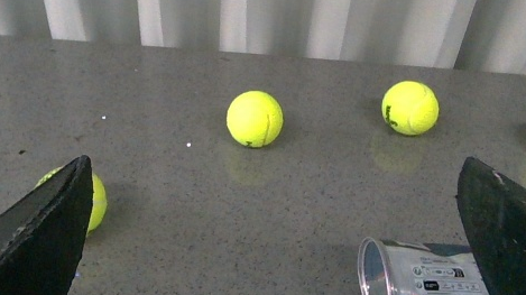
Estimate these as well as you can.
tool-frame planar TCP move to the tennis can:
5.1 in to the right, 8.6 in down
remaining stroke from the fingertips to the tennis can:
4.9 in
